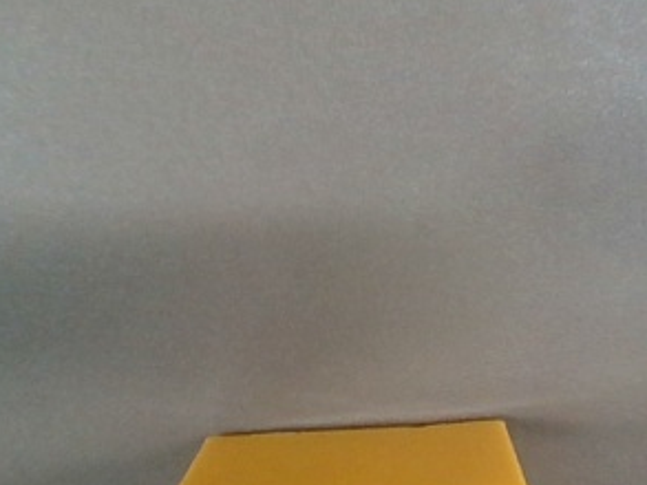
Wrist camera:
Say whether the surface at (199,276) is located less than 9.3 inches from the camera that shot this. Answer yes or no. Yes.
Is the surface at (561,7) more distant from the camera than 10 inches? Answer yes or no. No.
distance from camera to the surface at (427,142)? Estimated at 6.7 inches.
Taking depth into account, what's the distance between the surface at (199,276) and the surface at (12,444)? I'd say 2.1 inches.
